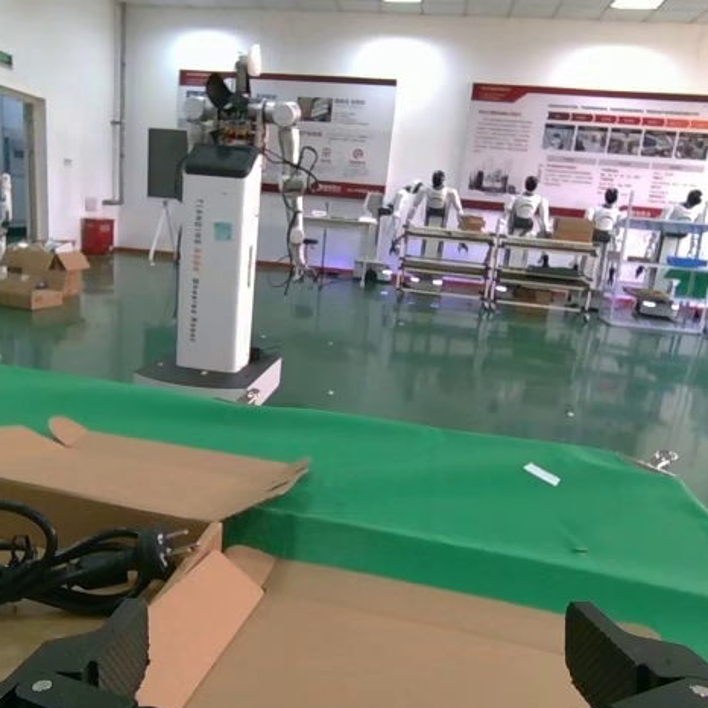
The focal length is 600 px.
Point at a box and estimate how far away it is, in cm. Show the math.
Pixel: (570, 228)
Opposite edges: (554, 227), (593, 232)
Size in pixels = √((593 − 554)² + (232 − 227)²) = 39 px
Real size ≈ 35.7 cm
Depth = focal length × real size / size in pixels = 600 × 35.7 / 39 = 549.2 cm
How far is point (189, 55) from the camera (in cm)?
640.8
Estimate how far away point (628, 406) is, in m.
3.426
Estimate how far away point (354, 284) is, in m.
6.372
